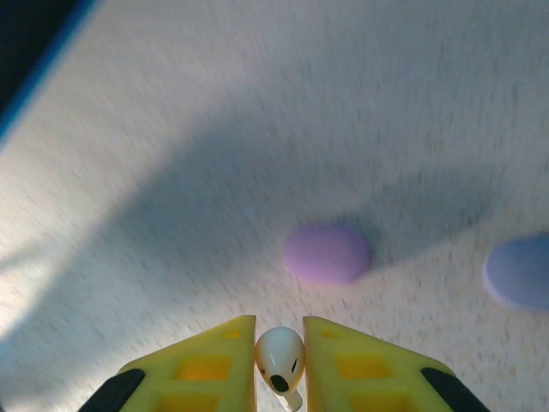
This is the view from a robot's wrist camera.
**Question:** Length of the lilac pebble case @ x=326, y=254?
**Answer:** 59 millimeters

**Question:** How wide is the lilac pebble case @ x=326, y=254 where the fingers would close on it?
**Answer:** 41 millimeters

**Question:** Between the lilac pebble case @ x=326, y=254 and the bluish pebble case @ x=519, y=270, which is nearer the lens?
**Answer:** the bluish pebble case

